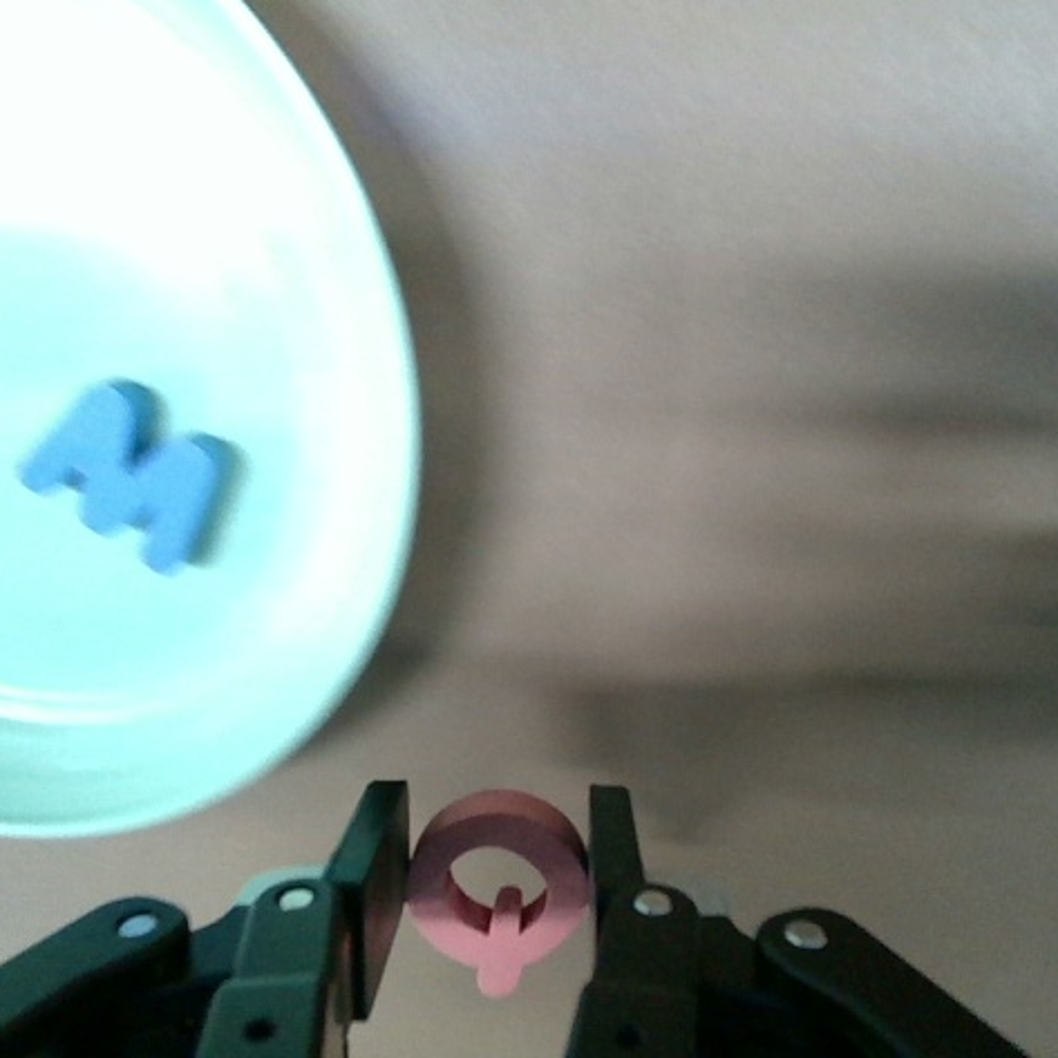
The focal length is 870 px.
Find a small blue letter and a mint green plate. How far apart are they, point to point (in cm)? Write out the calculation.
Small blue letter: pixel (164, 493), depth: about 18.0 cm
Mint green plate: pixel (92, 184), depth: about 16.9 cm
Gap across the image: about 6.1 cm
Depth gap = 18.0 - 16.9 = 1.1 cm
Distance = sqrt(gap across the image^2 + depth gap^2) = sqrt(6.1^2 + 1.1^2) = 6.2 cm
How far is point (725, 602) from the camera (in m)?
0.193
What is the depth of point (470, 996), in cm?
24.1
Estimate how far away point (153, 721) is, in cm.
20.4
